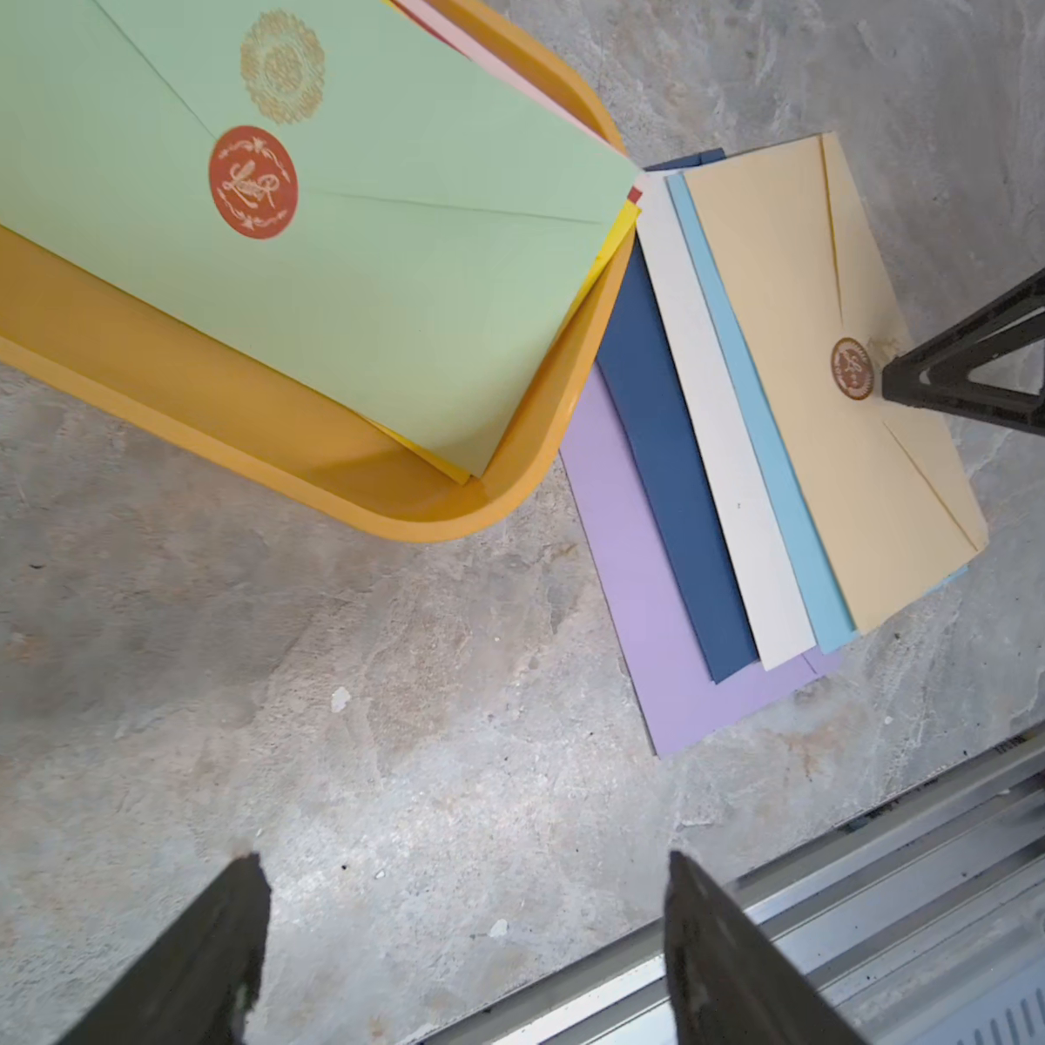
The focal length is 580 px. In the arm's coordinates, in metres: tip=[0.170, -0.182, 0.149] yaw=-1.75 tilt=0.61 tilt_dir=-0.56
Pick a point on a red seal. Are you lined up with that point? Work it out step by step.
Red seal: pixel (253, 181)
Where the gripper would land if lowered straight down: (379, 714)
Gap right in the image ≈ -0.048 m
Gap up in the image ≈ 0.170 m
Image right, in the arm's axes = (cos(yaw), sin(yaw)) = (cos(-1.75), sin(-1.75)) = (-0.178, -0.984)
Image up, in the arm's axes = (-sin(yaw), cos(yaw)) = (0.984, -0.178)
Move = gap right × image right + gap up × image up = -0.048 × (-0.178, -0.984) + 0.170 × (0.984, -0.178) = (0.176, 0.017) m
Goal = tip + move = (0.170, -0.182) + (0.176, 0.017) = (0.346, -0.165) m
Length of the move = √(0.176² + 0.017²) = 0.177 m
Lined up (within 0.02 m)? 0.177 ≥ 0.02, so no
